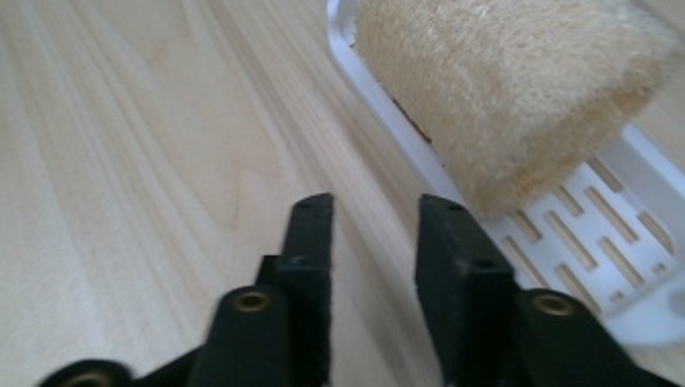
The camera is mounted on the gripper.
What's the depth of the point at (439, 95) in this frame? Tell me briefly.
Depth: 12.7cm.

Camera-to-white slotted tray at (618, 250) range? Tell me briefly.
Somewhere near 14.5cm.

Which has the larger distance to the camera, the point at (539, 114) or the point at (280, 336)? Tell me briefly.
The point at (539, 114) lies farther out.

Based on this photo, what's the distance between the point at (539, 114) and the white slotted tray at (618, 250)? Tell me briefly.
roughly 7.1cm

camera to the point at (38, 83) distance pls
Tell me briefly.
17.4cm, roughly.

